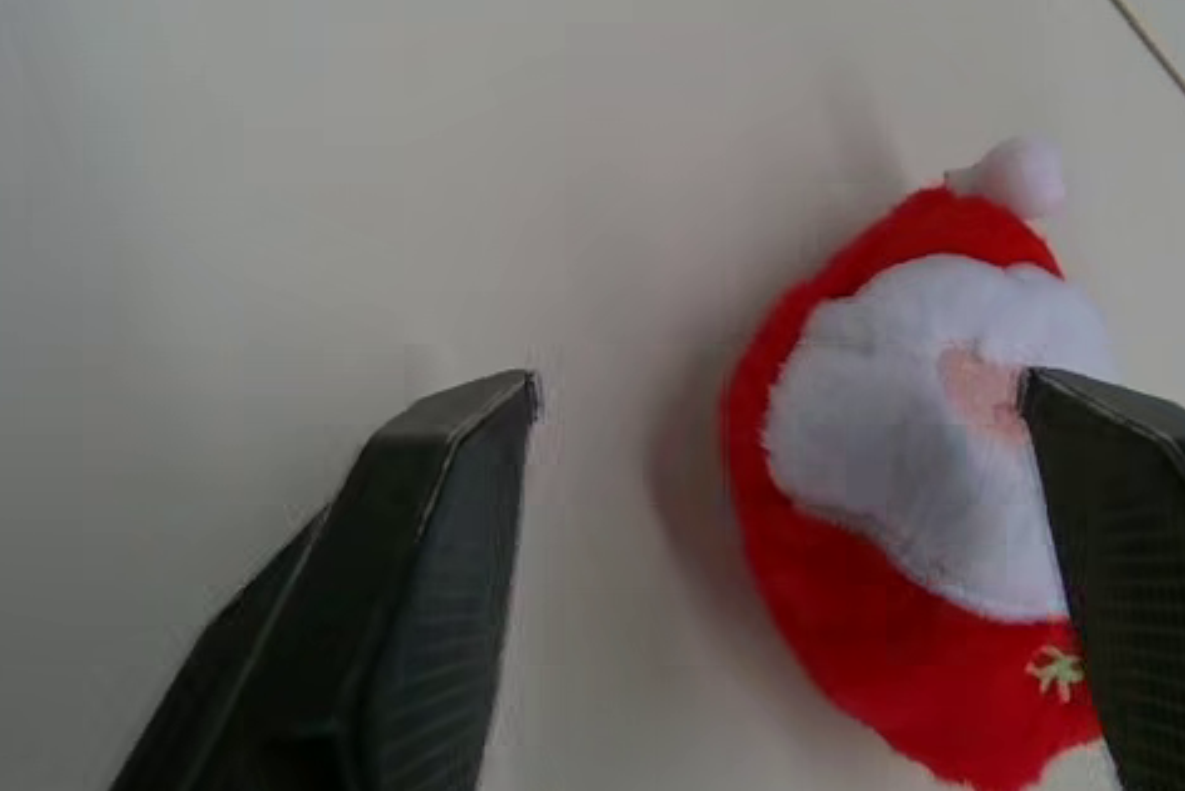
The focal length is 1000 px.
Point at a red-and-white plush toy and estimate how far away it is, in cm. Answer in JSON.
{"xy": [912, 480], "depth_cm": 11.5}
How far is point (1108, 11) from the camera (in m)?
0.224
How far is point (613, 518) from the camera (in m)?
0.126
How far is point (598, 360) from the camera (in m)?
0.132
